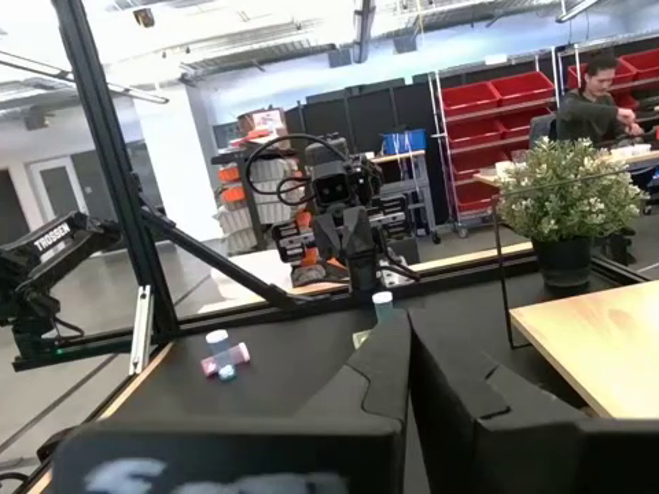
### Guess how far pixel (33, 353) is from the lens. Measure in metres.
about 0.810 m

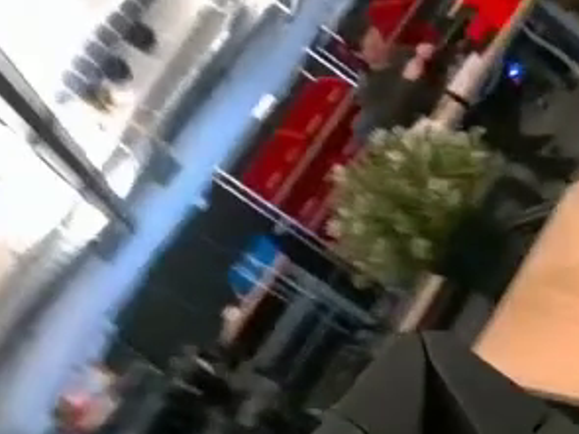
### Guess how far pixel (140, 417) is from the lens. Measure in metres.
about 0.615 m

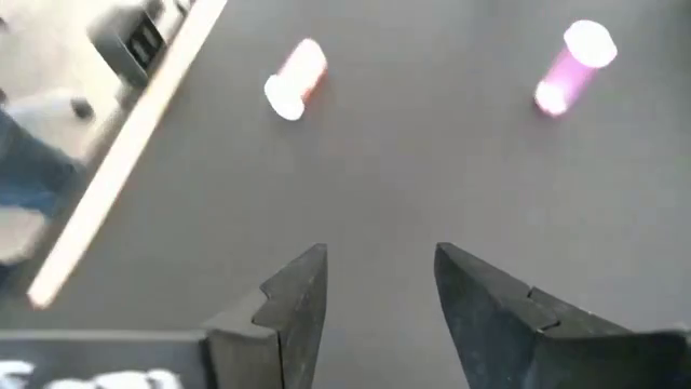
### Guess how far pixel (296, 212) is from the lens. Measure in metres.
about 0.245 m

